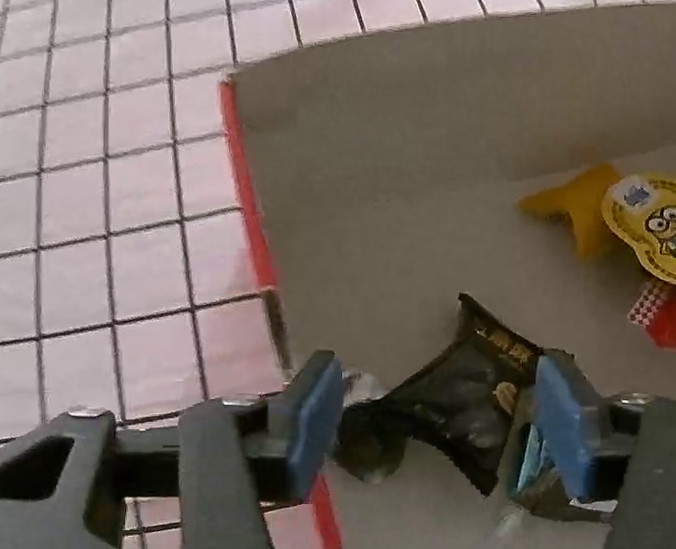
Prompt: From this vantage point, how far off is the spot at pixel (247, 139) in cm? Digits only.
Response: 26.7

Prompt: delta depth the spot at pixel (584, 131) vs the spot at pixel (34, 459) in cm? Digits only.
Response: 22.4

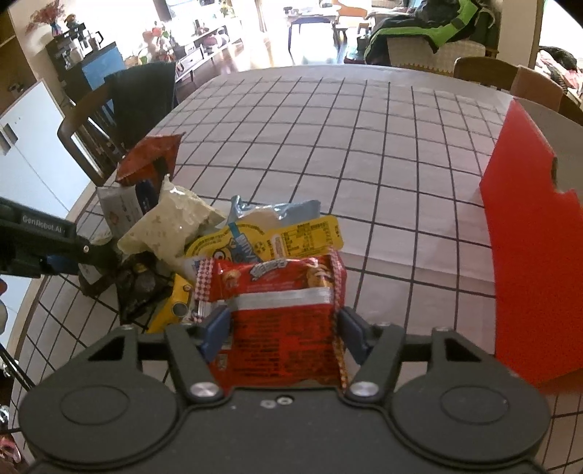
Prompt: From this vantage point, how far off is the spot at pixel (219, 74) in cm? Digits only.
Response: 261.0

Prompt: delta depth the spot at pixel (220, 94) vs the spot at pixel (127, 344) in cm? Digits only.
Response: 34.9

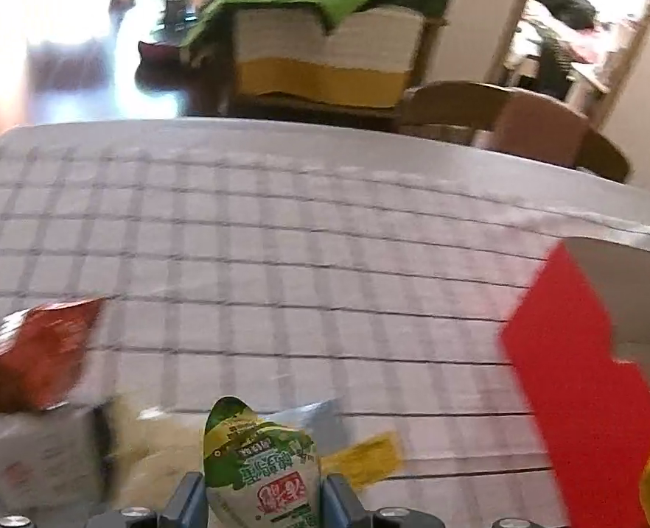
Prompt: From this vantage point, how far off is the spot at pixel (132, 361) in cm? Digits only.
Response: 34.2

Prompt: delta depth the spot at pixel (303, 256) vs the spot at pixel (549, 489) in cm? Digits only.
Response: 11.7

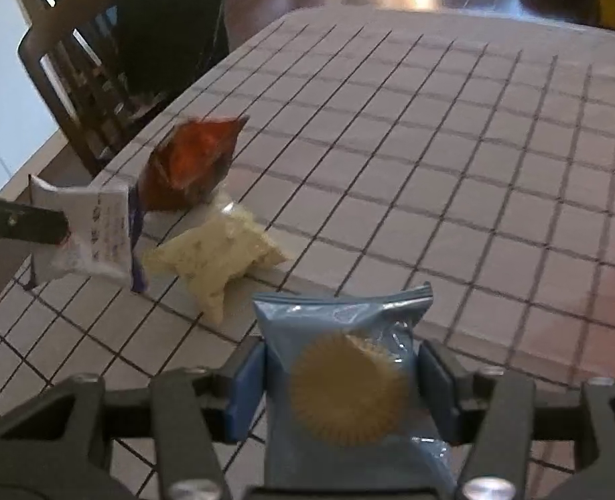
Prompt: From this vantage point, how far off is the spot at pixel (74, 344) in cm? Digits only.
Response: 33.9

Prompt: delta depth the spot at pixel (234, 22) vs the spot at pixel (6, 363) in cm? Digits only.
Response: 225.4

